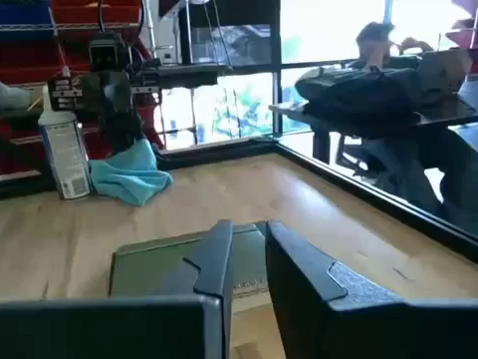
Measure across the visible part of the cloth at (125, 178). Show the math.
Real size ≈ 12.3 cm
Endpoints: (97, 191), (156, 166)
Size in the image = √((156 − 97)² + (191 − 166)²) = 64 px
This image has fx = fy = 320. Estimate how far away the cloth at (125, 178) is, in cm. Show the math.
Depth = focal length × real size ÷ size in the image = 320 × 12.3 ÷ 64 = 61.5 cm
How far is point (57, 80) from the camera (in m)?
0.543
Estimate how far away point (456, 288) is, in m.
0.316
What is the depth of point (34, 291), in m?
0.345
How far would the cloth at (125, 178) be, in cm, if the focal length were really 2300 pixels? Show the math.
Depth = focal length × real size ÷ size in the image = 2300 × 12.3 ÷ 64 = 442.0 cm
